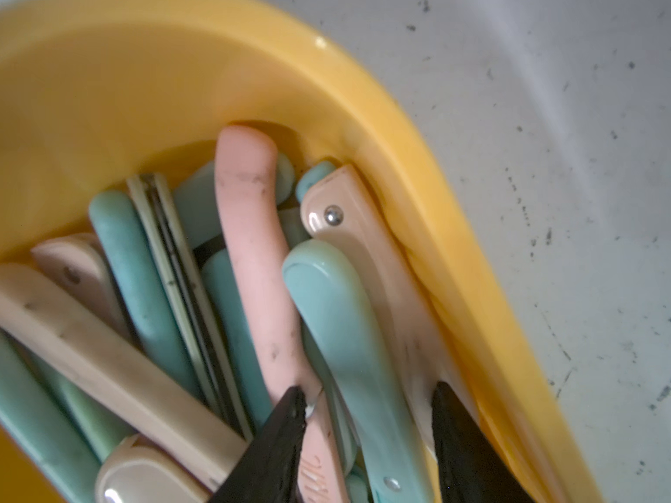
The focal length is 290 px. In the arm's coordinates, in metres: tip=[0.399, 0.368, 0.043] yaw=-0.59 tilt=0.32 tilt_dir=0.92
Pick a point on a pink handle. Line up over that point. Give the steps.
Pink handle: at (245, 151)
Spot straight below the gripper: (363, 404)
Gap right in the picture: about -0.033 m
Gap up in the picture: about 0.074 m
Picture right, in the arm's axes = (cos(yaw), sin(yaw)) = (cos(-0.59), sin(-0.59)) = (0.831, -0.556)
Picture up, in the arm's axes = (-sin(yaw), cos(yaw)) = (0.556, 0.831)
Move = gap right * picture right + gap up * picture up = -0.033 * (0.831, -0.556) + 0.074 * (0.556, 0.831) = (0.014, 0.080) m
Goal = tip + move = (0.399, 0.368) + (0.014, 0.080) = (0.413, 0.448) m
Distance to move = sqrt(0.014^2 + 0.080^2) = 0.081 m
Lined up before moving (within 0.02 m)? 0.081 >= 0.02, so no
